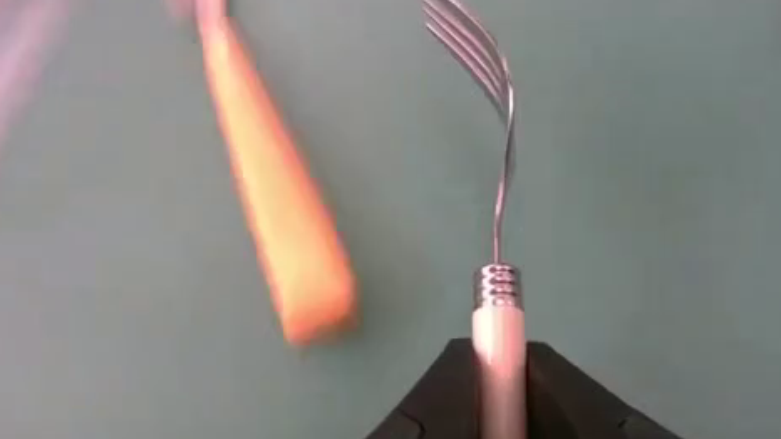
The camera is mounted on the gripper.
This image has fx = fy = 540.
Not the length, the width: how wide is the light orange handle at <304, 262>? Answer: Approximately 1.8 centimetres
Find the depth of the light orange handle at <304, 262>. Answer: Approximately 13.0 centimetres
